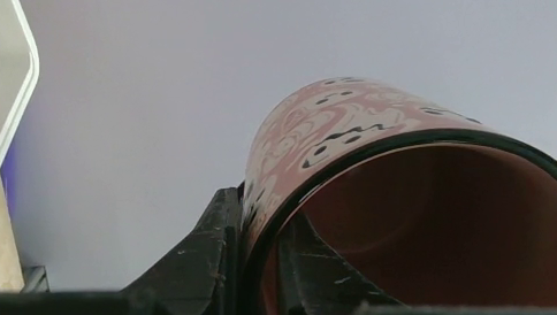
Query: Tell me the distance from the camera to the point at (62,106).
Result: 727 millimetres
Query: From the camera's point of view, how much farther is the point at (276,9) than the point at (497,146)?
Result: 609 millimetres
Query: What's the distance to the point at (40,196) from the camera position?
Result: 768 millimetres
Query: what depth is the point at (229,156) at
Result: 773 millimetres
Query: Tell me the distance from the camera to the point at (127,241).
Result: 804 millimetres
